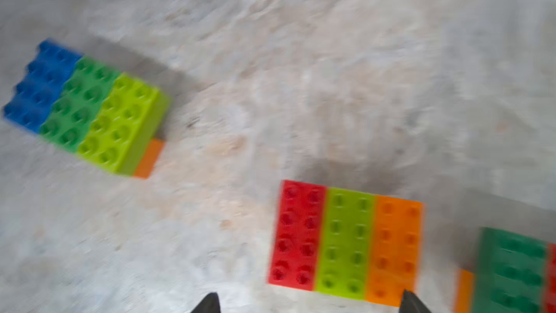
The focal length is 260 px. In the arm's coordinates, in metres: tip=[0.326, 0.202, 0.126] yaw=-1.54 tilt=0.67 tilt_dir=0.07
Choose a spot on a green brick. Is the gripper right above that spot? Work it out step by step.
Green brick: pixel (350, 206)
Where the gripper would land: (312, 263)
Gap right in the picture ≈ 0.025 m
Gap up in the picture ≈ 0.034 m
Picture right, in the arm's axes = (cos(yaw), sin(yaw)) = (cos(-1.54), sin(-1.54)) = (0.031, -1.000)
Picture up, in the arm's axes = (-sin(yaw), cos(yaw)) = (1.000, 0.031)
Move = gap right * picture right + gap up * picture up = 0.025 * (0.031, -1.000) + 0.034 * (1.000, 0.031) = (0.035, -0.024) m
Goal = tip + move = (0.326, 0.202) + (0.035, -0.024) = (0.361, 0.178) m
Distance to move = sqrt(0.035^2 + (-0.024)^2) = 0.042 m
Lined up (within 0.02 m)? 0.042 >= 0.02, so no
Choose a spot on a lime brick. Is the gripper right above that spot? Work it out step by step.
Lime brick: pixel (113, 147)
Where the gripper would land: (312, 263)
Gap right in the picture ≈ -0.145 m
Gap up in the picture ≈ 0.073 m
Picture right, in the arm's axes = (cos(yaw), sin(yaw)) = (cos(-1.54), sin(-1.54)) = (0.031, -1.000)
Picture up, in the arm's axes = (-sin(yaw), cos(yaw)) = (1.000, 0.031)
Move = gap right * picture right + gap up * picture up = -0.145 * (0.031, -1.000) + 0.073 * (1.000, 0.031) = (0.069, 0.147) m
Goal = tip + move = (0.326, 0.202) + (0.069, 0.147) = (0.395, 0.349) m
Distance to move = sqrt(0.069^2 + 0.147^2) = 0.162 m
Lined up (within 0.02 m)? 0.162 >= 0.02, so no
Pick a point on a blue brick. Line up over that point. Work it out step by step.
Blue brick: pixel (51, 68)
Where the gripper would land: (312, 263)
Gap right in the picture ≈ -0.207 m
Gap up in the picture ≈ 0.134 m
Picture right, in the arm's axes = (cos(yaw), sin(yaw)) = (cos(-1.54), sin(-1.54)) = (0.031, -1.000)
Picture up, in the arm's axes = (-sin(yaw), cos(yaw)) = (1.000, 0.031)
Move = gap right * picture right + gap up * picture up = -0.207 * (0.031, -1.000) + 0.134 * (1.000, 0.031) = (0.128, 0.211) m
Goal = tip + move = (0.326, 0.202) + (0.128, 0.211) = (0.454, 0.413) m
Distance to move = sqrt(0.128^2 + 0.211^2) = 0.247 m
Lined up to begin with (within 0.02 m)? 0.247 >= 0.02, so no
